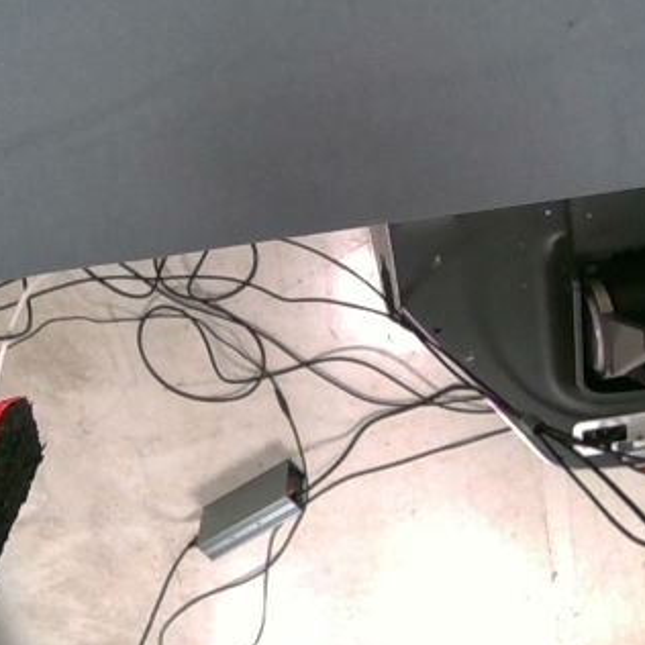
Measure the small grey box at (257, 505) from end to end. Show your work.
Real span ~ 22.3 cm
Edge pixels: (195, 542), (304, 479)
Span in pixels = sqrt((304 - 195)**2 + (542 - 479)**2) = 126 px
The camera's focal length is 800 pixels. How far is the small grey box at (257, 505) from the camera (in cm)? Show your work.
Distance from the camera = focal length * real span / span in pixels = 800 * 22.3 / 126 = 141.6 cm
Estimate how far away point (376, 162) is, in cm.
30.0
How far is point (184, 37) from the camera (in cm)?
27.6
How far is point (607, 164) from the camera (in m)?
0.305
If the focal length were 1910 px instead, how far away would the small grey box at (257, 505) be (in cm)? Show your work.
Distance from the camera = focal length * real span / span in pixels = 1910 * 22.3 / 126 = 338.0 cm
